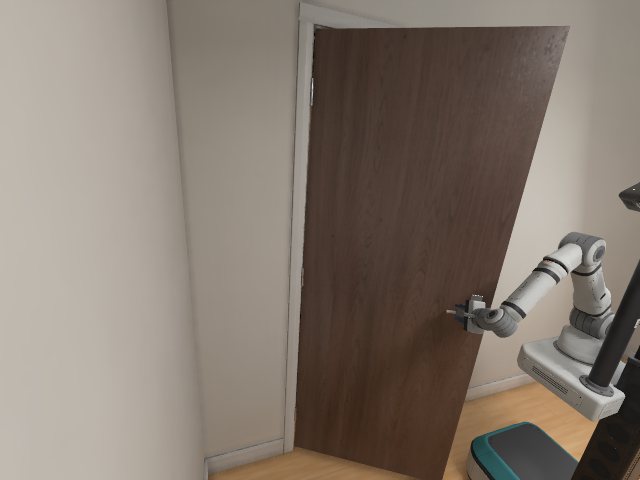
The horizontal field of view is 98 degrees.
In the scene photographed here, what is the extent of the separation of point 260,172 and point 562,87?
155.4 centimetres

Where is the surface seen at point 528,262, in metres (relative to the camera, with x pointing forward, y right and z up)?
(1.710, 1.286, -0.139)

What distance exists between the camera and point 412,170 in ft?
3.368

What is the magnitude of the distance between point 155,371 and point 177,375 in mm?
263

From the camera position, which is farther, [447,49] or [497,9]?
[497,9]

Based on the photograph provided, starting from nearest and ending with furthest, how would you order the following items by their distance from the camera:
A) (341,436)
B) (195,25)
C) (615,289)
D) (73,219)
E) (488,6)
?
(73,219), (195,25), (488,6), (341,436), (615,289)

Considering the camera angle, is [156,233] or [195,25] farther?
[195,25]

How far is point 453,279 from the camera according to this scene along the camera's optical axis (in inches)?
43.68

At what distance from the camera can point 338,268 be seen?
3.924 ft

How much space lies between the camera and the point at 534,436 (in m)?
1.418

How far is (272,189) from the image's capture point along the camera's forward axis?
108.2 cm

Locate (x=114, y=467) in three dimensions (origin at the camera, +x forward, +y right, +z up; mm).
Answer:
(348, -258, -285)

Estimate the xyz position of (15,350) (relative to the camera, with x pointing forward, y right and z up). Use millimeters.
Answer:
(195, -214, -78)

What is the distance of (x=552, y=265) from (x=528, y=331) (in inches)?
55.99

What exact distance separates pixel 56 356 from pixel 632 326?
137.2 cm

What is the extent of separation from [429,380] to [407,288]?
0.467 meters

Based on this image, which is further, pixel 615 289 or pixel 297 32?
pixel 615 289

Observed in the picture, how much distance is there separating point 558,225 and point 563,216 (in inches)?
2.32

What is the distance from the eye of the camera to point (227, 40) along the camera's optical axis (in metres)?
0.892

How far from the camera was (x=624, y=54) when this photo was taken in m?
1.443

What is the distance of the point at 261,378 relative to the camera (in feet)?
4.391

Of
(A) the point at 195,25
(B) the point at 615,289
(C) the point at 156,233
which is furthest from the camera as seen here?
(B) the point at 615,289

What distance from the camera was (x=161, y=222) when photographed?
651mm
